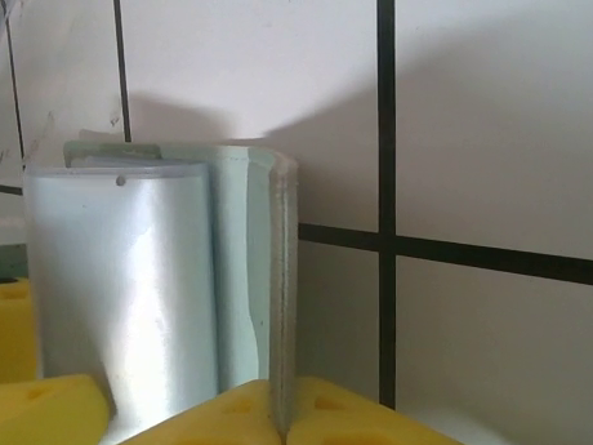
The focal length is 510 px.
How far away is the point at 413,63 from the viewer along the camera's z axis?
0.307ft

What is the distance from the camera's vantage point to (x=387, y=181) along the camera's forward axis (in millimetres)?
101

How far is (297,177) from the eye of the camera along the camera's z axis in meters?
0.114

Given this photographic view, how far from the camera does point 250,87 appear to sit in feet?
0.403

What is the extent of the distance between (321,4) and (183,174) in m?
0.050

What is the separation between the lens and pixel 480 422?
9.5cm

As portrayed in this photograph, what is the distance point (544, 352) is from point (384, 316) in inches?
1.21

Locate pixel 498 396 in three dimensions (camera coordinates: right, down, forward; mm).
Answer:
(36, 31, 92)

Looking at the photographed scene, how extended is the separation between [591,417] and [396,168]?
0.172 feet

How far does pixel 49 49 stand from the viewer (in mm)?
197

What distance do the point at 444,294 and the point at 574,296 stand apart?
0.072ft

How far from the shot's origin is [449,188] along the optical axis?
0.303ft

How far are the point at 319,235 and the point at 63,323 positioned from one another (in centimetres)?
7.3

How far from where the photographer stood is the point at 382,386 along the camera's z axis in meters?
0.109

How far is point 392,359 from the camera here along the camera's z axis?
0.106m

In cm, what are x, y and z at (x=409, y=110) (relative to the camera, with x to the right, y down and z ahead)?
(2.1, -2.1, 9.5)

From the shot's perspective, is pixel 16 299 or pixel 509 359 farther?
pixel 16 299

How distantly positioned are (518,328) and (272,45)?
3.07 inches

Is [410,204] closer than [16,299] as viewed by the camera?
Yes

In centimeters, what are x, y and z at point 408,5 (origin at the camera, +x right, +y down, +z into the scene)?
(2.0, -3.9, 9.2)

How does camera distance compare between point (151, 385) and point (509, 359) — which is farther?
point (151, 385)

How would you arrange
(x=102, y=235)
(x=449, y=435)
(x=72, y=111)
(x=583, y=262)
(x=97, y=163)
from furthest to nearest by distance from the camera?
(x=72, y=111) → (x=97, y=163) → (x=102, y=235) → (x=449, y=435) → (x=583, y=262)

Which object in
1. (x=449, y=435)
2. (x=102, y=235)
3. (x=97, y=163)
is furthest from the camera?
(x=97, y=163)
